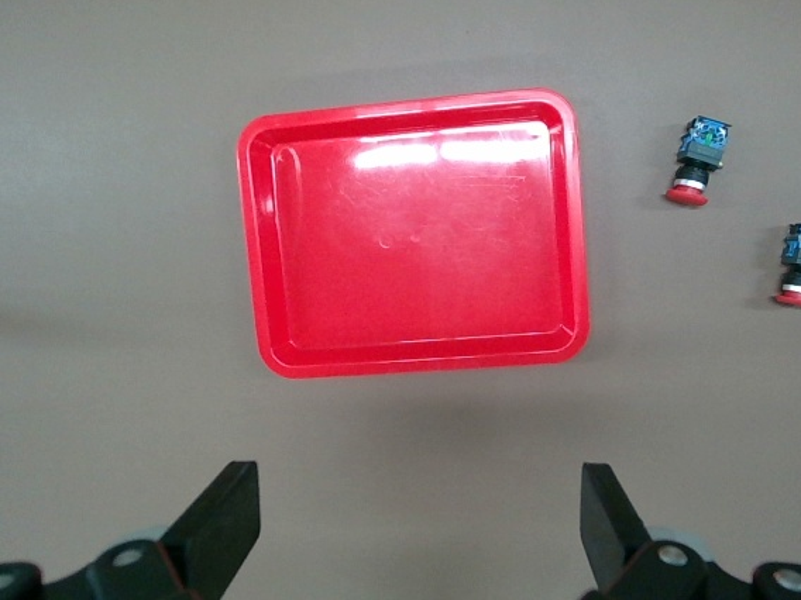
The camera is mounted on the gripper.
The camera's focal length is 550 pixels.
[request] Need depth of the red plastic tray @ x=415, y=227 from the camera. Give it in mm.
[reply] ~558 millimeters.
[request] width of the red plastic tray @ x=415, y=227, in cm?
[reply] ~33.1 centimeters.
